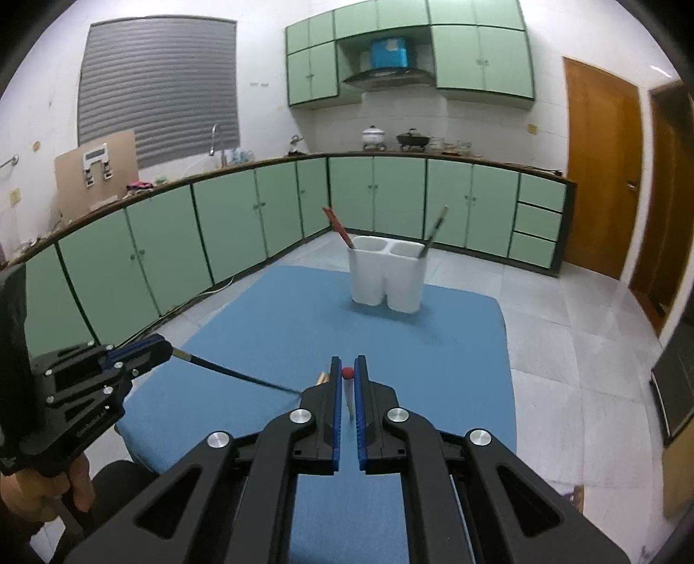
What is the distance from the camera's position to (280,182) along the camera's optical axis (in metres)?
1.86

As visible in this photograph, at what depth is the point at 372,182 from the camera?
2.15m

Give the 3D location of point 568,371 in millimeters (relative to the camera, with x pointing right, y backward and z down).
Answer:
(1038, -890, 356)

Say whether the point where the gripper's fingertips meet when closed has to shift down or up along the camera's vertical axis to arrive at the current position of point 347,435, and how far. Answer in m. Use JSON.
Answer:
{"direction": "down", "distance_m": 0.137}

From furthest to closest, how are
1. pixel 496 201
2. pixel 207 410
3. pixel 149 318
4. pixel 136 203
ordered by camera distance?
pixel 496 201 → pixel 149 318 → pixel 136 203 → pixel 207 410

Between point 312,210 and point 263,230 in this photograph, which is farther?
point 312,210

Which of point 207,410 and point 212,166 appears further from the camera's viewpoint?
point 212,166

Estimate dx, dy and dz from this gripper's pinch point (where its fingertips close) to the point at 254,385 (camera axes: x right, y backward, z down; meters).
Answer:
(-0.142, -0.242, 0.099)

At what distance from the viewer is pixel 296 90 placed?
6.908 feet

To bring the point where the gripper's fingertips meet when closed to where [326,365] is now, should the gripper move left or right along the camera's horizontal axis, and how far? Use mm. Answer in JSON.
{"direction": "left", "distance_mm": 34}

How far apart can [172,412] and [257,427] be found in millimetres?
147

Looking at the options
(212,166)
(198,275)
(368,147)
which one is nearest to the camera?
(198,275)

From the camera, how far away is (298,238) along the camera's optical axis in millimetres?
2220

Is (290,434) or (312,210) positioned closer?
(290,434)

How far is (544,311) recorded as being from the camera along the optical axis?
4.268 feet

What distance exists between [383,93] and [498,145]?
1.25m

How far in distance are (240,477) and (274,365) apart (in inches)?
14.16

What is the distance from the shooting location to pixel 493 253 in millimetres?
1876

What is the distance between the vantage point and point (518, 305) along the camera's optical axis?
54.38 inches

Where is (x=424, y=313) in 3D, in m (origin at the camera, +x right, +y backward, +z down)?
(0.152, -0.511, 0.035)

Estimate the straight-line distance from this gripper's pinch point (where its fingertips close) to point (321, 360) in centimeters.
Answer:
29.7

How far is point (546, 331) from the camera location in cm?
115.3

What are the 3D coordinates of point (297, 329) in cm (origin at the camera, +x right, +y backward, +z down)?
(-9.2, -48.5, 6.3)

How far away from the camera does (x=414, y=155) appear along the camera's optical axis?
1.85 m

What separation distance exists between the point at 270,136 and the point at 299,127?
453 millimetres

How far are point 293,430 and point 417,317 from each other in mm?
456

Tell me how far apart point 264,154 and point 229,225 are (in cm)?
112.2
